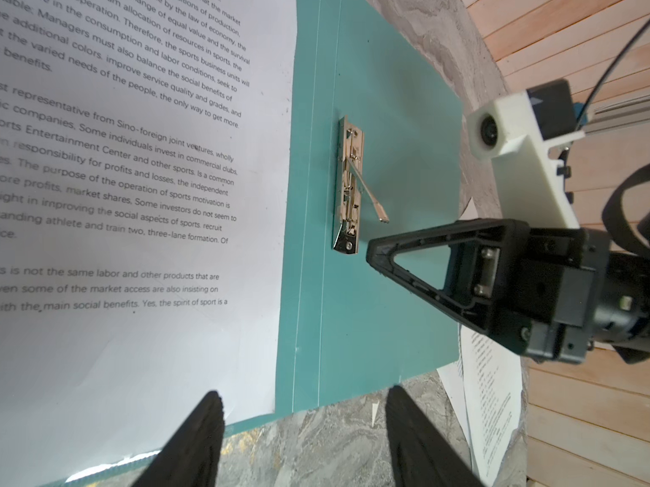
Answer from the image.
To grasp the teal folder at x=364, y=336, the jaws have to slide right.
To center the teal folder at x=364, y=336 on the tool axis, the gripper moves 5 cm to the right and 8 cm down.
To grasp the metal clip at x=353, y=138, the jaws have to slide right.
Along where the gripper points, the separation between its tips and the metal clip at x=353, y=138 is 18 cm.
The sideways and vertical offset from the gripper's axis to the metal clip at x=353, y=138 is 4 cm to the right and 5 cm up.
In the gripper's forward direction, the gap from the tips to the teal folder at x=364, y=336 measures 12 cm.
